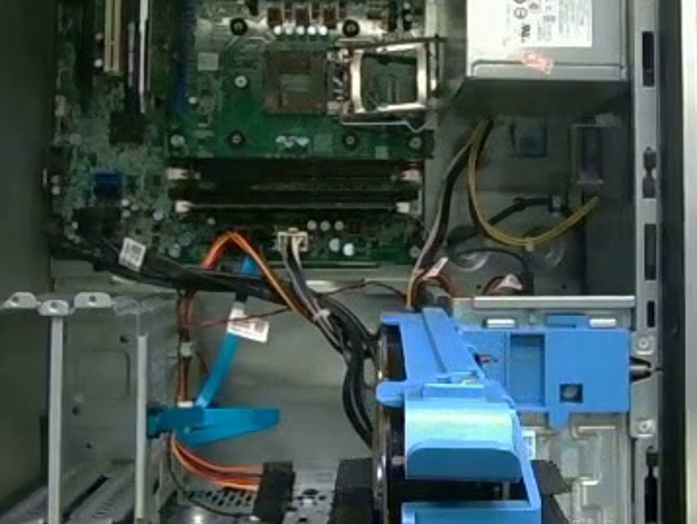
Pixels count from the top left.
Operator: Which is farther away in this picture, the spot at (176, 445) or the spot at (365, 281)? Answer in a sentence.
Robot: Given the spot at (176, 445) and the spot at (365, 281), the farther one from the lens is the spot at (365, 281).
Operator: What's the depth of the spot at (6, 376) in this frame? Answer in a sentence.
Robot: From the viewpoint of this photo, the spot at (6, 376) is 43.7 centimetres away.
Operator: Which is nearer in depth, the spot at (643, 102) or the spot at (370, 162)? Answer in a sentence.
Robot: Of the spot at (643, 102) and the spot at (370, 162), the lower depth value goes to the spot at (643, 102).
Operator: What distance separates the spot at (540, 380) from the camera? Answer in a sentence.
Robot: The spot at (540, 380) sits 36.0 centimetres from the camera.
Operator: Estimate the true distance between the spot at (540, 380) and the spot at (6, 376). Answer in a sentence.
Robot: The Euclidean distance from the spot at (540, 380) to the spot at (6, 376) measures 28.6 centimetres.
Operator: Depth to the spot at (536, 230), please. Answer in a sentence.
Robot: Measured from the camera, the spot at (536, 230) is 50.5 centimetres away.
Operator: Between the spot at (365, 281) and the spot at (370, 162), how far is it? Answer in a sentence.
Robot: A string stretched from the spot at (370, 162) to the spot at (365, 281) would measure 7.8 centimetres.
